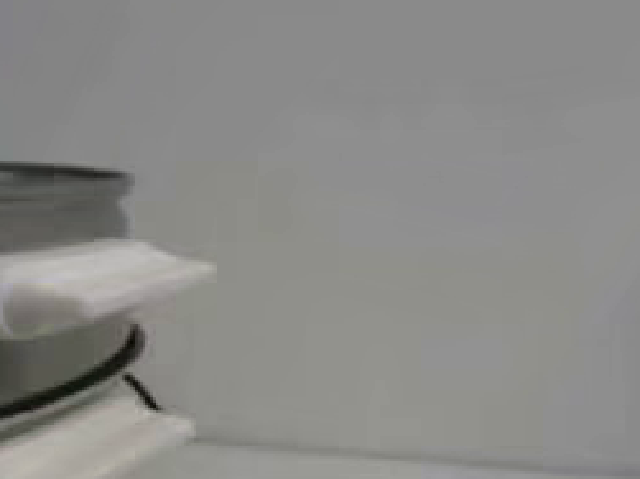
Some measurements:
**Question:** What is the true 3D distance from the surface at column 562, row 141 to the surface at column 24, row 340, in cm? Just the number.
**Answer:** 39.6

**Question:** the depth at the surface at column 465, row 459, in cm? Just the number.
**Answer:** 62.5

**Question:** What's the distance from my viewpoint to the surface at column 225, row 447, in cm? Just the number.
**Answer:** 67.7

